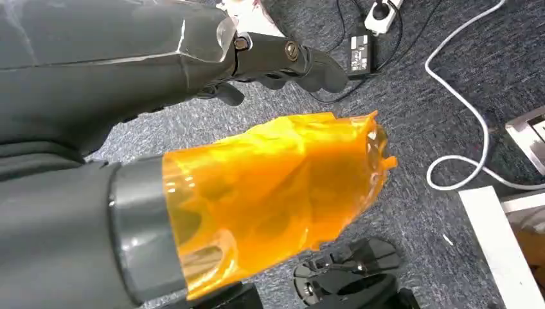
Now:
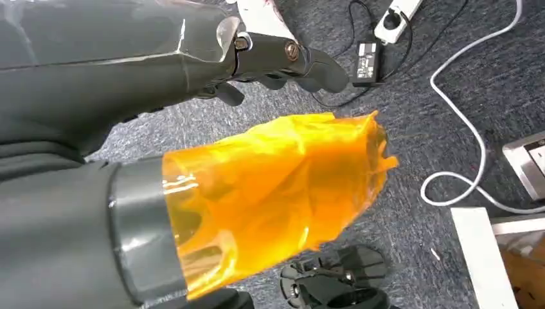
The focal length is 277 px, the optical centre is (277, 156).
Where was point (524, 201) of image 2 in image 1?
[533, 177]
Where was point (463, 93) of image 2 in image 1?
[460, 74]
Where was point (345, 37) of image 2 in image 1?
[336, 32]
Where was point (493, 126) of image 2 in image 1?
[494, 105]
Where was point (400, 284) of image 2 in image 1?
[415, 273]
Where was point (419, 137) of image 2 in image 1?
[420, 123]
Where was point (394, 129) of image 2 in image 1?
[393, 117]
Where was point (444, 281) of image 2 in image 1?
[459, 266]
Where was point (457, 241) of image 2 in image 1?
[469, 225]
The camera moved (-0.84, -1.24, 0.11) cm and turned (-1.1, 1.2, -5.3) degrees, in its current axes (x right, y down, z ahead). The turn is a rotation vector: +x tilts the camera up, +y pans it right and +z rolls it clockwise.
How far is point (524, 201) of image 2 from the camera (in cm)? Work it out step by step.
Match in image 1: (533, 177)
Lens distortion: small
With the camera's turn undone = (533, 177) rotated by (1.1, -1.2, 5.3) degrees = (519, 194)
Shift in y = 194 − 201 = -7 px, too small to triangulate
Estimated depth ≈ 51.4 cm
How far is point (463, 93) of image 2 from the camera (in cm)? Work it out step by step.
Match in image 1: (460, 74)
Lens distortion: small
With the camera's turn undone = (460, 74) rotated by (1.1, -1.2, 5.3) degrees = (460, 86)
Shift in y = 86 − 93 = -7 px, too small to triangulate
Estimated depth ≈ 58.6 cm
